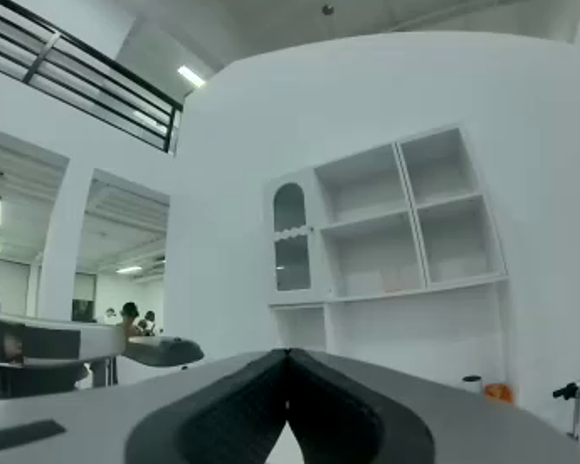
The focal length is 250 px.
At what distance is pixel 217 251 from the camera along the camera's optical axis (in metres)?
1.760

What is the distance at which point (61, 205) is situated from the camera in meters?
1.447

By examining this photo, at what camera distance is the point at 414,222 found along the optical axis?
91.6cm

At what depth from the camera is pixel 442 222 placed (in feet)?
3.487

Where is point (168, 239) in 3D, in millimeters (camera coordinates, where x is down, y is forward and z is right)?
(71, 2155, -1084)

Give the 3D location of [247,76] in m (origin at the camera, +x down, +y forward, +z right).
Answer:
(-1.446, 2.120, -0.396)

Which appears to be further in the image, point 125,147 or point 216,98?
point 216,98

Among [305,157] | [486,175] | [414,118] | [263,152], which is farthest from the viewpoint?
[263,152]

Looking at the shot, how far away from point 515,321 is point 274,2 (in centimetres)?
493.6

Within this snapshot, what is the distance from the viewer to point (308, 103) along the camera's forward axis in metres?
1.633

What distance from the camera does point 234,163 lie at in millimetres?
1873

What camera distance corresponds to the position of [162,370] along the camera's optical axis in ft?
3.820

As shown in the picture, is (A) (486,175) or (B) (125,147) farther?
(B) (125,147)

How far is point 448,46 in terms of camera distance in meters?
1.197

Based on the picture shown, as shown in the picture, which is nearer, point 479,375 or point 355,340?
point 479,375

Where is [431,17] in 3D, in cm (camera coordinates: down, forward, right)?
(-380.1, 331.5, 250.0)

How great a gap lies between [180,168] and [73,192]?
991 mm

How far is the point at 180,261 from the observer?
1.985m

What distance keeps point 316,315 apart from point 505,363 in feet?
2.977

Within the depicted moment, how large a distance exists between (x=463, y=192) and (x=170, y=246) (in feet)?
7.102

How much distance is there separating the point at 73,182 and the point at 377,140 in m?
2.113

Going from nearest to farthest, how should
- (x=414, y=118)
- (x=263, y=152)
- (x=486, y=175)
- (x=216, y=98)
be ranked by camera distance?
1. (x=486, y=175)
2. (x=414, y=118)
3. (x=263, y=152)
4. (x=216, y=98)

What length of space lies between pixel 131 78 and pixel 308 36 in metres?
3.199
